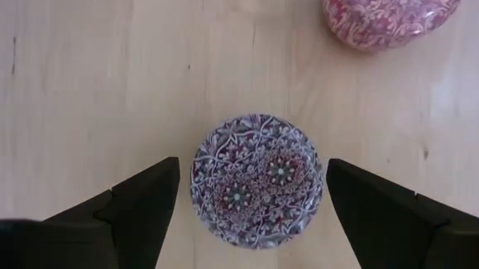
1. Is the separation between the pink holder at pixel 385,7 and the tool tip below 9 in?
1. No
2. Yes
2
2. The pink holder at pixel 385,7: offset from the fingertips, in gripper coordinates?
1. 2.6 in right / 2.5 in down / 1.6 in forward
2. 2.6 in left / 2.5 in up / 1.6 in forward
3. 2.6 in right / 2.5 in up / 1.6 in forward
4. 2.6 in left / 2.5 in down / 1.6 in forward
3
